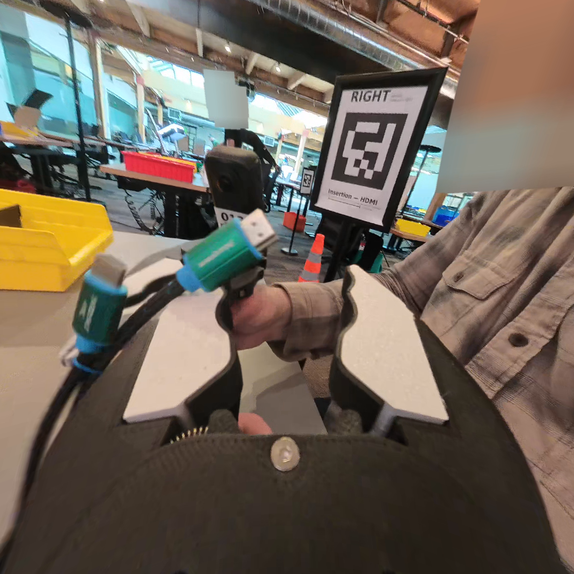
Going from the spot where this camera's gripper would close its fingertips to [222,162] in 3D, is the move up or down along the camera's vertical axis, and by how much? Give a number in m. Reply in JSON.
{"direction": "up", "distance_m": 0.086}

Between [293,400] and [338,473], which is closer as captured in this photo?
[338,473]

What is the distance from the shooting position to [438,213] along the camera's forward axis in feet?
13.089

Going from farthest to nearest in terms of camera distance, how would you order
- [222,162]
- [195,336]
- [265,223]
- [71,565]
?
[222,162]
[265,223]
[195,336]
[71,565]

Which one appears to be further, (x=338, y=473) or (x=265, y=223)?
(x=265, y=223)

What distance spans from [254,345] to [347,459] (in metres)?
0.228

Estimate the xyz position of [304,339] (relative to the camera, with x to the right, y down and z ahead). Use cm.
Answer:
(2.2, 6.6, 30.1)

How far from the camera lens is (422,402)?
0.062m

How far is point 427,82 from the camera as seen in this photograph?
464 millimetres

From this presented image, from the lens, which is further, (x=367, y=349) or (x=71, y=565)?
(x=367, y=349)

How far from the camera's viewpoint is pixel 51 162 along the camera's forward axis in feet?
10.700

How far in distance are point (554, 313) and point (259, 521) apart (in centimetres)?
27.7

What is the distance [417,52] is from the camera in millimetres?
3326

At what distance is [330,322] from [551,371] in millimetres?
195

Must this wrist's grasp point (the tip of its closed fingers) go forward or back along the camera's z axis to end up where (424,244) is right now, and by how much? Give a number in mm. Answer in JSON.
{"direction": "forward", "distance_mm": 262}

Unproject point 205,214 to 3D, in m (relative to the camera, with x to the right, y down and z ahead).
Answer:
(-1.001, -0.895, 2.960)

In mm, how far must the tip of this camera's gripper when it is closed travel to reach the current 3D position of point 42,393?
291

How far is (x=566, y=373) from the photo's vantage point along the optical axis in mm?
179

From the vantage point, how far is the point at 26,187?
252.0 centimetres

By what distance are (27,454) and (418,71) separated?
2.558ft

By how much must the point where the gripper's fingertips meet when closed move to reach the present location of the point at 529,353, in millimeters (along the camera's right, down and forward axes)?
(206, 67, 62)

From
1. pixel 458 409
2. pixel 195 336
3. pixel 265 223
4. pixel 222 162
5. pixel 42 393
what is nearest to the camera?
pixel 458 409

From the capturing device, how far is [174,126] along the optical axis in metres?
3.106

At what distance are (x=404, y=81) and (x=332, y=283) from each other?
1.534 ft

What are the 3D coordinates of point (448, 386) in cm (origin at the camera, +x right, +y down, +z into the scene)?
(4.4, 2.7, 6.6)

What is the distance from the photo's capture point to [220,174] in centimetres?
19.4

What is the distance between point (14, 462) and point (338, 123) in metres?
0.768
